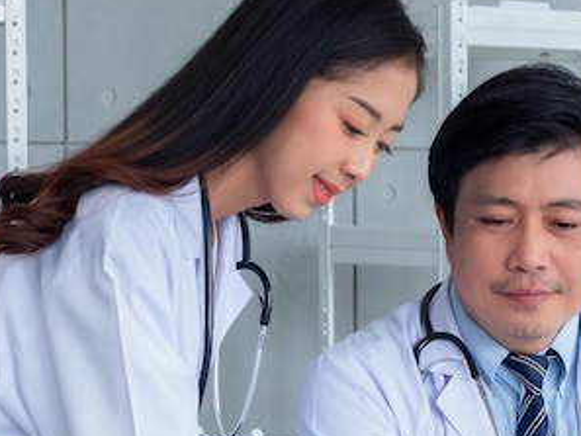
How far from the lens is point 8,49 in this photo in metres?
2.43

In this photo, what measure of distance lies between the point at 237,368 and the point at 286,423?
0.51 ft

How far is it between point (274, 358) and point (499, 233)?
1.27 meters

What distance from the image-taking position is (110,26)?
118 inches

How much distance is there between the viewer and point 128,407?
1464 mm

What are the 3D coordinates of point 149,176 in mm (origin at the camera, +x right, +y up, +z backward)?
(-133, 39, -1589)

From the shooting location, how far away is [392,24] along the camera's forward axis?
1671 millimetres

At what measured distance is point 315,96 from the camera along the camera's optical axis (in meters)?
1.63

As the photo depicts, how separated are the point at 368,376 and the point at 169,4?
1.28 meters

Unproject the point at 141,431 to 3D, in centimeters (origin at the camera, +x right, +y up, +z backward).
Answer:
(-13, -19, -146)

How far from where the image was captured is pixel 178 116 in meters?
1.64

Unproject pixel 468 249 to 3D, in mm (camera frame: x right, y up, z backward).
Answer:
(210, -37, -1955)

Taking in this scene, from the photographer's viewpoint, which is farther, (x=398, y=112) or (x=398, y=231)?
(x=398, y=231)

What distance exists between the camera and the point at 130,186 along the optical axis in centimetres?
158

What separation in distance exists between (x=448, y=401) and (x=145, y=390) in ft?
1.82

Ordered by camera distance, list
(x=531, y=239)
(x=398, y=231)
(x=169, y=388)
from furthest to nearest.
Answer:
(x=398, y=231)
(x=531, y=239)
(x=169, y=388)

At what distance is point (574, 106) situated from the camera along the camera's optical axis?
6.46 feet

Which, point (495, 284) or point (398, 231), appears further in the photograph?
point (398, 231)

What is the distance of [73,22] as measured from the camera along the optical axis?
2962mm

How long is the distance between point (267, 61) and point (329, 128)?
0.29 feet

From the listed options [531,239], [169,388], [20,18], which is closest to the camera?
[169,388]

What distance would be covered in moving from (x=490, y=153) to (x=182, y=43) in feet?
3.93

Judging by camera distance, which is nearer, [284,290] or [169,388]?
[169,388]
